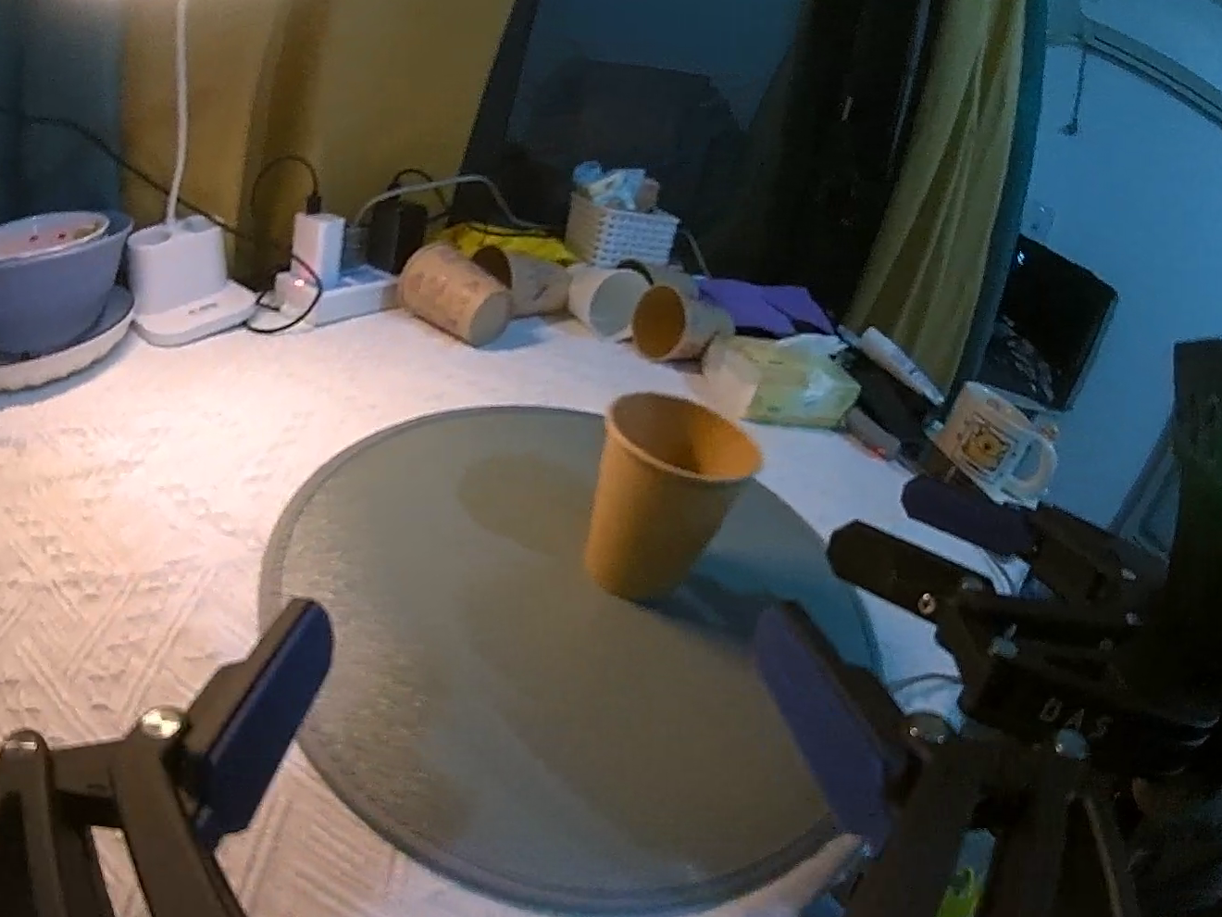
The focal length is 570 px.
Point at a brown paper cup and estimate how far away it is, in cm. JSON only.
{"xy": [442, 288], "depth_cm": 44.3}
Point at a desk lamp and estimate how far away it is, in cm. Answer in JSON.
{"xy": [185, 296], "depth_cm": 38.4}
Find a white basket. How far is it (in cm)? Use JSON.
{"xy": [602, 233], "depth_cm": 56.1}
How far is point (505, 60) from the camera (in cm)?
51.4
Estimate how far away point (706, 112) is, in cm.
81.0
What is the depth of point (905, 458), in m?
0.446
